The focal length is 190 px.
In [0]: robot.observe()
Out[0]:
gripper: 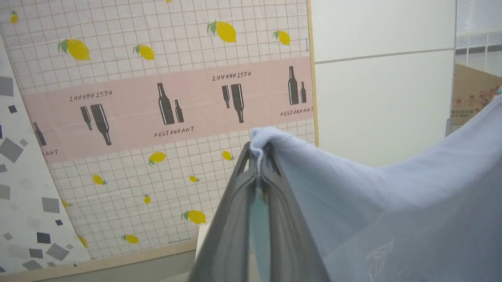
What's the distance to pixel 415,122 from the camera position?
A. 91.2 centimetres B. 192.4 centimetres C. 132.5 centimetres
C
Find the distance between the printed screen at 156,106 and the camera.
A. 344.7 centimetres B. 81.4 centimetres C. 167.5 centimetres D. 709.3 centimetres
B
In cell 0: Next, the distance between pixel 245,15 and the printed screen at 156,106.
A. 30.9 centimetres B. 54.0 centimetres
B
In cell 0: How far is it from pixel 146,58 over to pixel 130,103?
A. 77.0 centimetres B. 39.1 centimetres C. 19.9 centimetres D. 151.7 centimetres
C
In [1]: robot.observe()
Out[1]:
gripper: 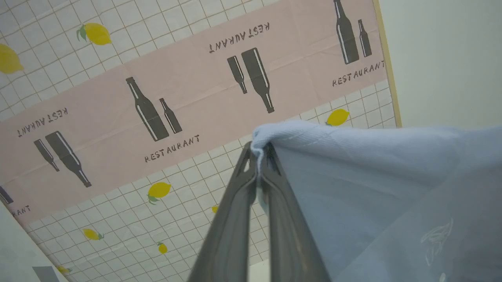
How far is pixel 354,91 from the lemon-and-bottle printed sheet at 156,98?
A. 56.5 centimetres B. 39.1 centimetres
A
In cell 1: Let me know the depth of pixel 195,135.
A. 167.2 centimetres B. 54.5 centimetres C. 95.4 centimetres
B
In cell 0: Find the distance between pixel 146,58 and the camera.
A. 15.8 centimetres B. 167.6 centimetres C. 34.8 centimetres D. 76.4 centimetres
D
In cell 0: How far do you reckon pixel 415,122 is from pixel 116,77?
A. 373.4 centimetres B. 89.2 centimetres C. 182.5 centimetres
C
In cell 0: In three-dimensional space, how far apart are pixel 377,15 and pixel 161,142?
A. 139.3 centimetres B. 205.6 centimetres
A
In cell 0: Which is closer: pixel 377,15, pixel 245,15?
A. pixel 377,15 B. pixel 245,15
B
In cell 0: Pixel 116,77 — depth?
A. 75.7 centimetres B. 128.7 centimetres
A
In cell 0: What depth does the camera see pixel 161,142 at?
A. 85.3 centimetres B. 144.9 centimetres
A
